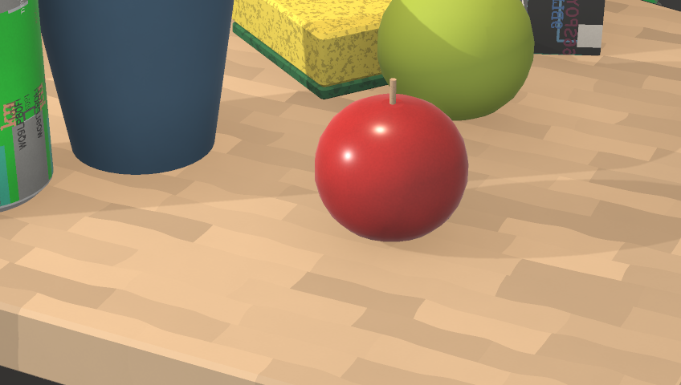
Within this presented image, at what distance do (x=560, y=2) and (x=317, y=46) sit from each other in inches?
5.18

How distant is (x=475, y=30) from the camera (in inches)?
27.35

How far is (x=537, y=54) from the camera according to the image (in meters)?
0.806

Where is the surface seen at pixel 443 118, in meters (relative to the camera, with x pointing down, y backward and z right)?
(-0.029, -0.620, 0.040)

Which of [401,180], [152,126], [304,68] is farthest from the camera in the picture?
[304,68]

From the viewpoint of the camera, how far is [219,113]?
742mm

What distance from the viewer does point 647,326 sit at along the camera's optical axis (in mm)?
582

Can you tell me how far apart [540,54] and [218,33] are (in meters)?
0.205

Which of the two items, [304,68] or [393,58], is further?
[304,68]

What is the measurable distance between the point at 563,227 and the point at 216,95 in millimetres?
162

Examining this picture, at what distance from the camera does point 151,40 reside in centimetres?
64.8

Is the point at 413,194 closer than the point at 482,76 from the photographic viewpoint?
Yes

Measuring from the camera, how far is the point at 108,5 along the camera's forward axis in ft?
2.088

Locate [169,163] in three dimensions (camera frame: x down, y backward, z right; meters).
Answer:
(-0.013, -0.687, -0.074)

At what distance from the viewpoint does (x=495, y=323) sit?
58.4 centimetres

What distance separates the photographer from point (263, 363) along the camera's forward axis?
1.837 ft

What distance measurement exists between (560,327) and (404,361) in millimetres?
62

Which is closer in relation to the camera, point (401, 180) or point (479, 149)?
point (401, 180)

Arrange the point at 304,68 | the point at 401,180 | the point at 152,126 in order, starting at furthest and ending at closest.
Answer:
the point at 304,68 > the point at 152,126 > the point at 401,180

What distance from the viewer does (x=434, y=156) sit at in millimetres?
606

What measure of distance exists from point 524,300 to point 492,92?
0.139 m

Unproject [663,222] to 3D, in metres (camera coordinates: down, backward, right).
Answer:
(0.012, -0.651, 0.133)

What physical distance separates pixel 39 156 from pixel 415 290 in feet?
0.562
